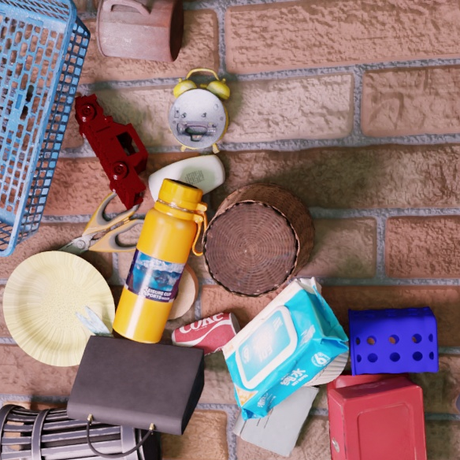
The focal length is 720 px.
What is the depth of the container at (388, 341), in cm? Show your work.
Edge pixels: (349, 341), (437, 341)
True size across the view ≈ 12.4 cm
Size in pixels = 437 - 349 = 88 px
Distance from the camera = focal length · true size / size in pixels = 720 · 12.4 / 88 = 101.5 cm
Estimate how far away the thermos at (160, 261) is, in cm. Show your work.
Edge pixels: (189, 184), (138, 342)
True size across the view ≈ 24.1 cm
Size in pixels = √((189 - 138)² + (342 - 184)²) = 166 px
Distance from the camera = focal length · true size / size in pixels = 720 · 24.1 / 166 = 104.5 cm
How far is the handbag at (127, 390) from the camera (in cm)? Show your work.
Edge pixels: (76, 373), (201, 394)
True size across the view ≈ 17.9 cm
Size in pixels = √((201 - 76)² + (394 - 373)²) = 127 px
Distance from the camera = focal length · true size / size in pixels = 720 · 17.9 / 127 = 101.5 cm
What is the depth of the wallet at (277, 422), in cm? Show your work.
Edge pixels: (311, 386), (281, 456)
True size across the view ≈ 11.5 cm
Size in pixels = √((311 - 281)² + (456 - 386)²) = 76 px
Distance from the camera = focal length · true size / size in pixels = 720 · 11.5 / 76 = 108.9 cm
